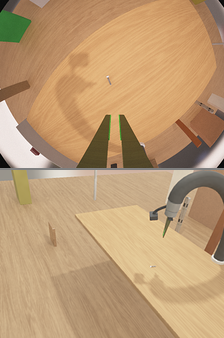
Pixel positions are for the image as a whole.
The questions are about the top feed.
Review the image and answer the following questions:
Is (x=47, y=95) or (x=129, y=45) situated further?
(x=47, y=95)

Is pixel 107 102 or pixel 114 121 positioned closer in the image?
pixel 107 102

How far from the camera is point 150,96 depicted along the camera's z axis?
33.6 centimetres

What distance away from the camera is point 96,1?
82.1 centimetres

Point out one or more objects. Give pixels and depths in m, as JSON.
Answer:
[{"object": "bolt", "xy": [108, 79], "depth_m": 0.310}]

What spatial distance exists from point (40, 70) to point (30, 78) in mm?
433

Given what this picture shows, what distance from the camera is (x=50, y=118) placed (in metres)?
0.373

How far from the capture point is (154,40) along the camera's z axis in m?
0.277

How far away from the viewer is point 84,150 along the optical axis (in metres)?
0.445

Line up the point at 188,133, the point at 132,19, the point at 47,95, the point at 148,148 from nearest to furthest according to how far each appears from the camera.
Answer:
the point at 132,19 < the point at 47,95 < the point at 188,133 < the point at 148,148

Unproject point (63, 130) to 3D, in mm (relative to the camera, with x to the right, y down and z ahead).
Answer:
(-299, 287, 394)

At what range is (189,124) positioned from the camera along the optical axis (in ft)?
4.740

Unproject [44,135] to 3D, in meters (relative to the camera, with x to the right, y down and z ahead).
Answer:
(-0.566, 0.429, 0.430)

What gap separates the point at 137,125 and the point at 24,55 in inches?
89.74

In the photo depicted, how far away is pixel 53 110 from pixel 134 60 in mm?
469

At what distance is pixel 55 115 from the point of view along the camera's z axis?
1.199ft

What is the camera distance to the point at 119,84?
12.69 inches

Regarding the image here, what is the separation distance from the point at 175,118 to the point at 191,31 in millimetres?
537
